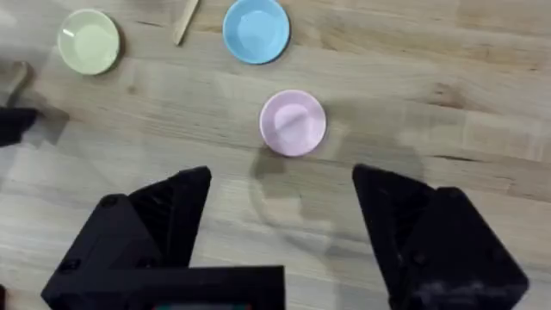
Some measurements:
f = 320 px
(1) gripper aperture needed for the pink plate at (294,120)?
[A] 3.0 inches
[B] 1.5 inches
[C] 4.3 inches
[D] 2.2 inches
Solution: A
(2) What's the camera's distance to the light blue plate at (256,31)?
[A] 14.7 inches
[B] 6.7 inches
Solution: A
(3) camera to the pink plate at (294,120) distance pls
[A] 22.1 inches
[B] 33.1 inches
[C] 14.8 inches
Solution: C
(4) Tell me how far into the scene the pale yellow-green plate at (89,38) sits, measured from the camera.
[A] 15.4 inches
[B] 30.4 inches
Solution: A
